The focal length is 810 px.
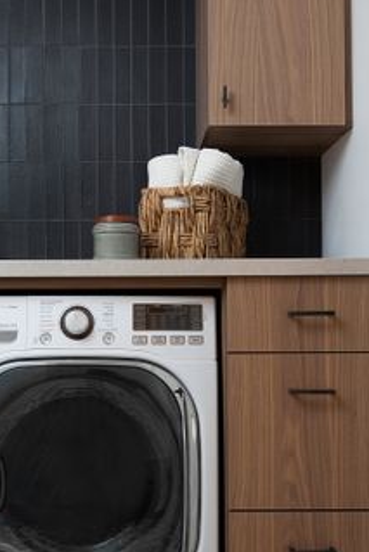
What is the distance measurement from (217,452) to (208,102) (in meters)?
0.95

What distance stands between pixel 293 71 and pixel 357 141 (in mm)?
250

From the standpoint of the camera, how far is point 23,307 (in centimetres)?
174

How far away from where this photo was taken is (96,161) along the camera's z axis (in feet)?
8.13

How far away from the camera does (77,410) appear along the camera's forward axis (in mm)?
1738

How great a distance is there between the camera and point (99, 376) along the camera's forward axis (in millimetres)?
1736

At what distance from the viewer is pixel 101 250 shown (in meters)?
2.08

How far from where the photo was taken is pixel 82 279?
1775 mm

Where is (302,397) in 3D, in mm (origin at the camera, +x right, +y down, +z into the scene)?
(255, 264, 1767)

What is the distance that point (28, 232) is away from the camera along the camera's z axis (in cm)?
246

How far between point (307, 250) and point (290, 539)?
1.02m

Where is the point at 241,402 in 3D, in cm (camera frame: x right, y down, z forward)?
(12, 28, 176)

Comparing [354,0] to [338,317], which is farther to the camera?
[354,0]

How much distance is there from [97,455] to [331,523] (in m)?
0.53

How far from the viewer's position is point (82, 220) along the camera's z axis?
2.47 meters

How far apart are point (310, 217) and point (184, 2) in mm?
761

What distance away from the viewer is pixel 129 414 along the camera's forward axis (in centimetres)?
175

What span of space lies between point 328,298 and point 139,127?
982 millimetres

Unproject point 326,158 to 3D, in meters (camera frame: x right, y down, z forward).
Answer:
(0.42, -0.35, 2.49)

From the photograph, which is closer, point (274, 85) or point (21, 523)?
point (21, 523)
